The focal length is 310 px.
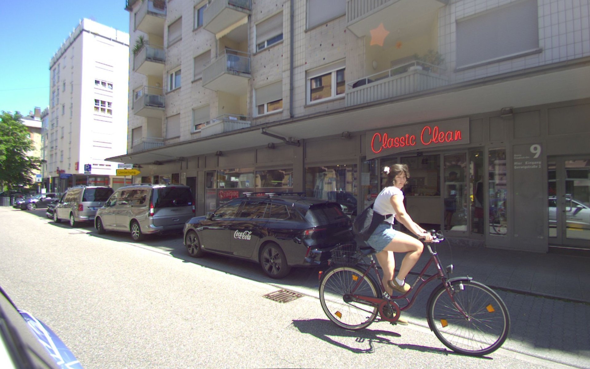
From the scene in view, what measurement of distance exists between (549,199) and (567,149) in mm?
1124

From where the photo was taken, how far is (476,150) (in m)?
8.35

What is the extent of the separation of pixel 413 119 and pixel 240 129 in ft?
22.9

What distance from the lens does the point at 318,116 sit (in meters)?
9.02

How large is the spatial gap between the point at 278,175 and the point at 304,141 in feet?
28.7

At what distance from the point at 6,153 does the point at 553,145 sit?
5817 centimetres

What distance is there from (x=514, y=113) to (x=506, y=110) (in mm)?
285

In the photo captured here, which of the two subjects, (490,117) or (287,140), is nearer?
(490,117)

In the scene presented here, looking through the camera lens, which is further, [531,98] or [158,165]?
[158,165]

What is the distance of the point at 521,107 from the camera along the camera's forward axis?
7.36m

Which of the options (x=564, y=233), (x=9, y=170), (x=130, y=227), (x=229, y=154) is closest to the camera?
(x=564, y=233)

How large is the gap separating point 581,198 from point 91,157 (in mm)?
37240

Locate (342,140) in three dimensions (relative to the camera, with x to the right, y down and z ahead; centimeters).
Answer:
(181, -147, 1070)

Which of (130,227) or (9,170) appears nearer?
(130,227)

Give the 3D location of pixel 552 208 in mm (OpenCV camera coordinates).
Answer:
(5926, 556, 6923)

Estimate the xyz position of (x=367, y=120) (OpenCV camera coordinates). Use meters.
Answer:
(2.26, -1.80, 9.03)

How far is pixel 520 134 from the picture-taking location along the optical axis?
7323 millimetres

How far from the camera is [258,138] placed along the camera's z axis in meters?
12.1

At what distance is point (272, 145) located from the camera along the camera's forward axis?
1290cm

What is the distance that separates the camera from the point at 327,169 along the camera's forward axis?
12527 millimetres

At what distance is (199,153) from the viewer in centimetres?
1607

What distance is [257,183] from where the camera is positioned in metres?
13.5

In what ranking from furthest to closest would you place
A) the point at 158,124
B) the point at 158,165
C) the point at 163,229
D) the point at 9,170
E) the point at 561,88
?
1. the point at 9,170
2. the point at 158,124
3. the point at 158,165
4. the point at 163,229
5. the point at 561,88
